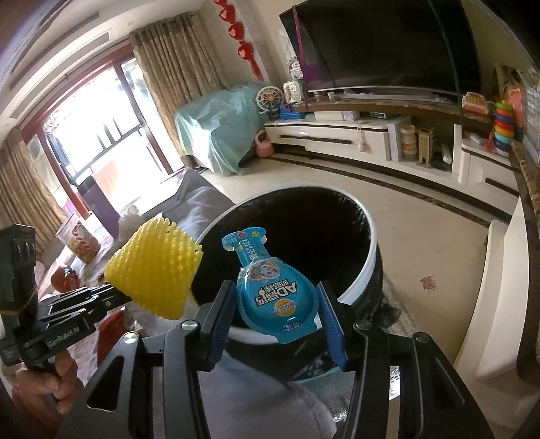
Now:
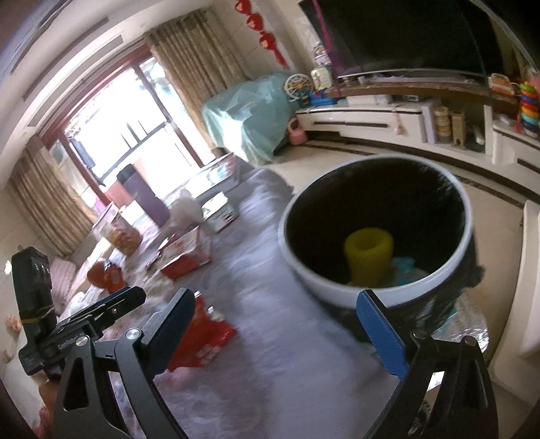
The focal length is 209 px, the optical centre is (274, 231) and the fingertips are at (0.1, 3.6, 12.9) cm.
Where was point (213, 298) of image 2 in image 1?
[141, 313]
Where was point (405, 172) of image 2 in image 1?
[325, 202]
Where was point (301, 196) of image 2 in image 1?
[217, 225]
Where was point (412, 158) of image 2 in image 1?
[338, 187]
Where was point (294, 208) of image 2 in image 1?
[207, 237]
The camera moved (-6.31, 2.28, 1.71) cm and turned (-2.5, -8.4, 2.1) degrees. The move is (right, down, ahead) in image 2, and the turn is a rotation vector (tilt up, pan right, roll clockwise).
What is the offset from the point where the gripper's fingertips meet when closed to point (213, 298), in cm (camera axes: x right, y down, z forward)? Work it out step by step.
In image 1: (141, 313)
Lens distortion: too large to triangulate
Depth by eye ≈ 21.5 cm
Right of the camera ≈ -6.7 cm
Down from the camera ≈ 7.3 cm
Offset = (right, down, depth) − fingertips = (-6.7, 7.3, 21.5) − (0.1, 3.6, 12.9) = (-6.8, 3.7, 8.6) cm
Would closing now pinch that exact spot? no
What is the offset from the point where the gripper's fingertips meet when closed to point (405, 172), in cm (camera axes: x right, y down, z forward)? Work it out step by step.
In image 1: (325, 202)
Lens distortion: too large to triangulate
Depth by eye ≈ 20.2 cm
Right of the camera ≈ 15.3 cm
Down from the camera ≈ -6.9 cm
Offset = (right, down, depth) − fingertips = (15.3, -6.9, 20.2) − (0.1, 3.6, 12.9) = (15.2, -10.5, 7.3) cm
Would closing now pinch that exact spot? no
